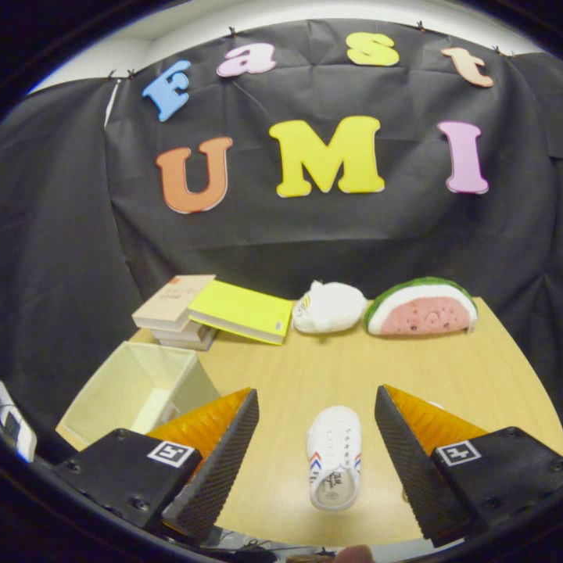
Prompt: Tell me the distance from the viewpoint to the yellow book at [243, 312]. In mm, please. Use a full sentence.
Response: From the lens, the yellow book at [243, 312] is about 639 mm away.

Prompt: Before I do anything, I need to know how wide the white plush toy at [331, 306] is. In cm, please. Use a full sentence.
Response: Side to side, the width of the white plush toy at [331, 306] is about 18.1 cm.

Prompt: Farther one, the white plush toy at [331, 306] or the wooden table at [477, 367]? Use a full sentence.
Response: In terms of distance to the camera, between the white plush toy at [331, 306] and the wooden table at [477, 367] the larger belongs to the white plush toy.

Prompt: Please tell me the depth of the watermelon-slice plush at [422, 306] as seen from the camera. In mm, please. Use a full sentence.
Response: The estimated depth of the watermelon-slice plush at [422, 306] from the camera is 569 mm.

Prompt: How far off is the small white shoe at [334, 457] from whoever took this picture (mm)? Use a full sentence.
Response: In this image, the depth of the small white shoe at [334, 457] is roughly 268 mm.

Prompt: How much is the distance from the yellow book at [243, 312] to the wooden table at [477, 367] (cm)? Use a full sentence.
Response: Measured in 3D, the distance from the yellow book at [243, 312] to the wooden table at [477, 367] is 59.5 cm.

